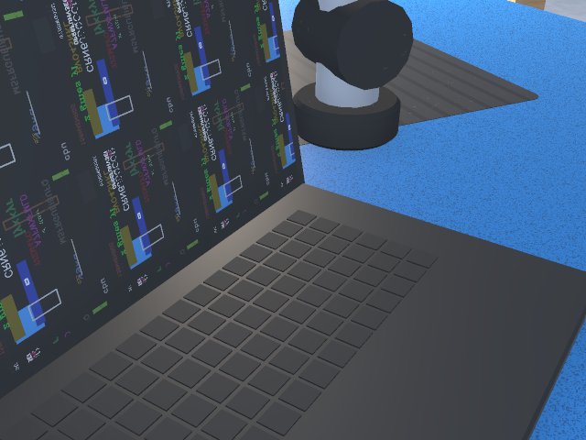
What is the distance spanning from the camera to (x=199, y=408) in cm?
35.0

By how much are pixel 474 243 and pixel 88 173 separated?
0.263 m

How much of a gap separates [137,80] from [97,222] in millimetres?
84

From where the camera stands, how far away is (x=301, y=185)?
1.833 feet

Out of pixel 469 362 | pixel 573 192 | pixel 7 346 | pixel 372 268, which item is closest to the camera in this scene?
pixel 7 346

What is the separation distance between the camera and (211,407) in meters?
0.351

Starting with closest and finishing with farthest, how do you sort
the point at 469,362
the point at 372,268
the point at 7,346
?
the point at 7,346
the point at 469,362
the point at 372,268

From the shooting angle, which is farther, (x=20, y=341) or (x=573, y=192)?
(x=573, y=192)

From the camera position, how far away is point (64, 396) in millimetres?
357

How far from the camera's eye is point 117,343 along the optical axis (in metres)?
0.392

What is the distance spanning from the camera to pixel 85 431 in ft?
1.102

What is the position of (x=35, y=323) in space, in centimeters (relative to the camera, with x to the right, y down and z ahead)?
(-13.3, 5.3, 36.6)

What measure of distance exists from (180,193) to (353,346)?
0.145 m

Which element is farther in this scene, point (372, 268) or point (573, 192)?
point (573, 192)

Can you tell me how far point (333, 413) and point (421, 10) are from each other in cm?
87.4

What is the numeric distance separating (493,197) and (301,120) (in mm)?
187

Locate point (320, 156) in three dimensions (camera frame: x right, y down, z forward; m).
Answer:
(0.025, -0.057, 0.634)

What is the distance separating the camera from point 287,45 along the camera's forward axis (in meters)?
0.922

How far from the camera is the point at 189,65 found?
0.437 metres

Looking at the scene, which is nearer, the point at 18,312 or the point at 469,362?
the point at 18,312

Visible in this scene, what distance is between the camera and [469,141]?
0.668 m

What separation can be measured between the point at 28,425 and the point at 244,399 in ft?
0.342

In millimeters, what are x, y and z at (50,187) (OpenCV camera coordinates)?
(-125, -17, 363)
